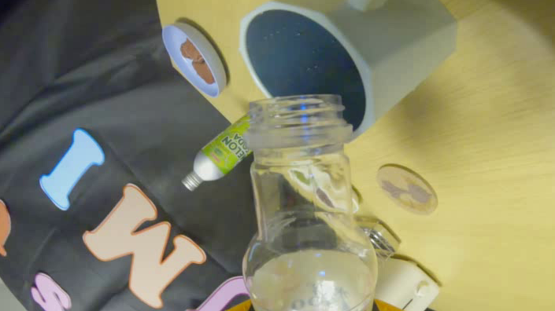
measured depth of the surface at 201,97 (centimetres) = 77
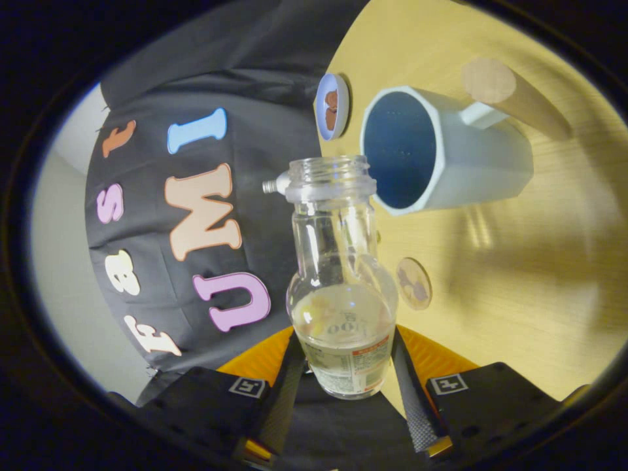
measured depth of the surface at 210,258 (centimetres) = 74
